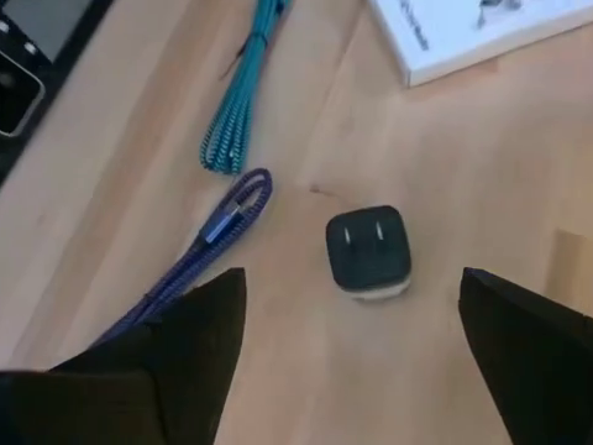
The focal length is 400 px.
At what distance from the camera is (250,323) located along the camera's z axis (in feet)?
0.642

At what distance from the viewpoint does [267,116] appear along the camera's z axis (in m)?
0.235

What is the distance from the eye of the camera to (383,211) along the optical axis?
0.529ft

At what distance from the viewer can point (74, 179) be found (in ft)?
0.829

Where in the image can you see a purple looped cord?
(208, 252)

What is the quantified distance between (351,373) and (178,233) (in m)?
0.117

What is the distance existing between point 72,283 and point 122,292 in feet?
0.107

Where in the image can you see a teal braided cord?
[239,100]

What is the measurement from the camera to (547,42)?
8.16 inches

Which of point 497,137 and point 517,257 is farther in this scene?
point 497,137

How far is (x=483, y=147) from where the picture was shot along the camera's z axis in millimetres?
197

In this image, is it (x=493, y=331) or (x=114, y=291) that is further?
(x=114, y=291)

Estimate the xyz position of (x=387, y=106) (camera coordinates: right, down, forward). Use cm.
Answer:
(5.0, -6.3, 21.8)

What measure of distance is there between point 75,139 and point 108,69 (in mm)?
54

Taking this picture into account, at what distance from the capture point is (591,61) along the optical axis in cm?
19.7

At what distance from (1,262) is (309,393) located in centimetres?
19.7

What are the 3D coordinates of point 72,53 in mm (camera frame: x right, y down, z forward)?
(-158, -120, 293)

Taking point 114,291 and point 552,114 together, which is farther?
point 114,291

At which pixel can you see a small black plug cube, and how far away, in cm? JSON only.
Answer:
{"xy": [370, 251], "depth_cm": 15.8}

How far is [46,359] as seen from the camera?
216 mm
